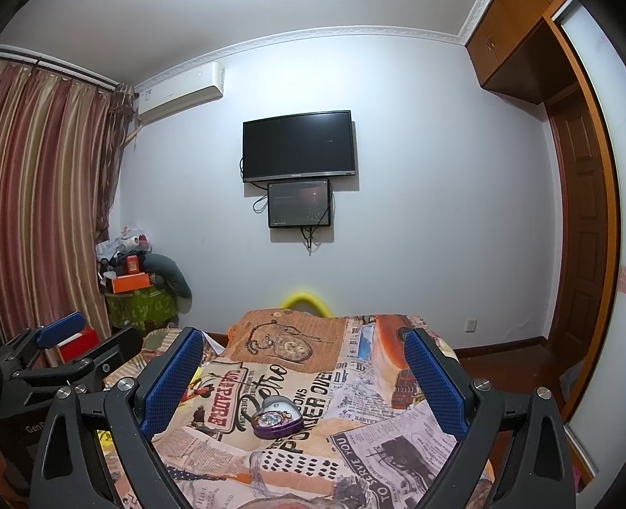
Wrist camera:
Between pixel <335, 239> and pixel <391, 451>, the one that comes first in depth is pixel <391, 451>.
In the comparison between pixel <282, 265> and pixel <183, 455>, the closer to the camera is pixel <183, 455>.
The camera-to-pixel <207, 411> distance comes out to 0.4 m.
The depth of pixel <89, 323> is 1.3 m.
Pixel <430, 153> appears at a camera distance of 1.5 m.
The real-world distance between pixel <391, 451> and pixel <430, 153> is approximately 1.6 m.
